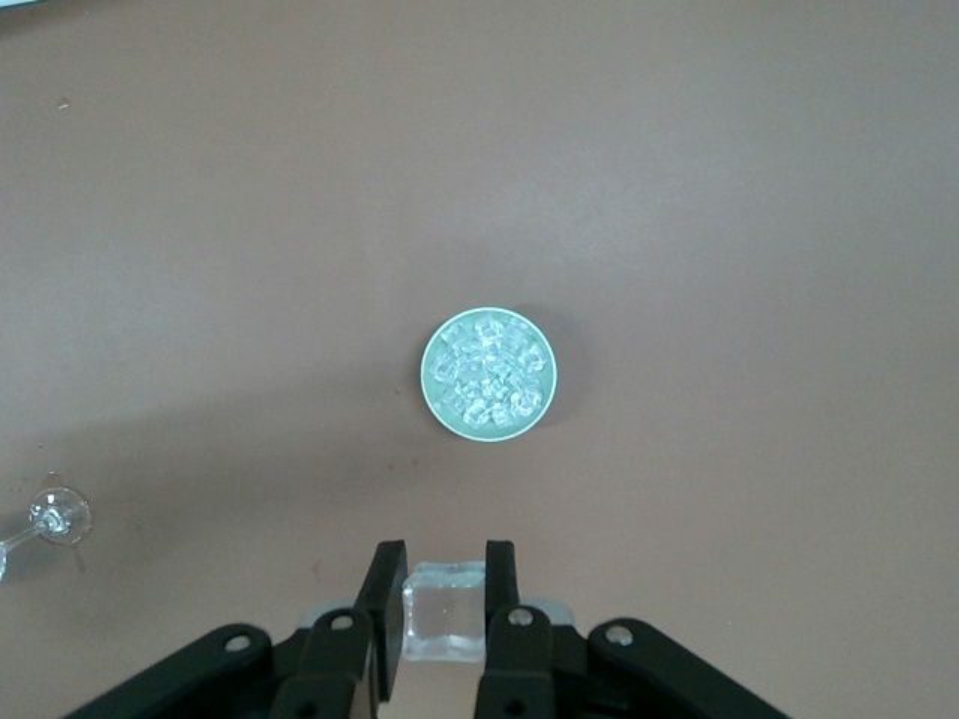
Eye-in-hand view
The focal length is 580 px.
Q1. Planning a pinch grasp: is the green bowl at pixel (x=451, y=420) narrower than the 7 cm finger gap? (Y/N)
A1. N.

